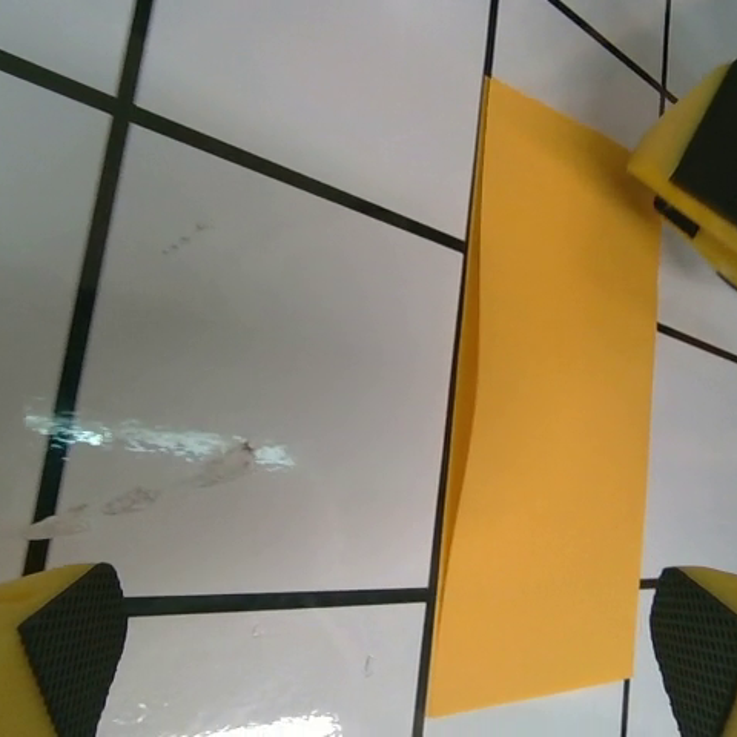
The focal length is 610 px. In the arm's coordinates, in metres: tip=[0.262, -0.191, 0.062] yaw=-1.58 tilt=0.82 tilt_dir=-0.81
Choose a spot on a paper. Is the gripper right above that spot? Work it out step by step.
Paper: at (541, 564)
Going straight down, the gripper lands at: (241, 538)
Gap right in the image ≈ 0.103 m
Gap up in the image ≈ -0.020 m
Image right, in the arm's axes = (cos(yaw), sin(yaw)) = (cos(-1.58), sin(-1.58)) = (-0.009, -1.000)
Image up, in the arm's axes = (-sin(yaw), cos(yaw)) = (1.000, -0.009)
Move = gap right * image right + gap up * image up = 0.103 * (-0.009, -1.000) + (-0.020) * (1.000, -0.009) = (-0.021, -0.103) m
New position = tip + move = (0.262, -0.191) + (-0.021, -0.103) = (0.241, -0.294) m
Distance to move = sqrt((-0.021)^2 + (-0.103)^2) = 0.105 m
Lined up (within 0.02 m)? 0.105 >= 0.02, so no
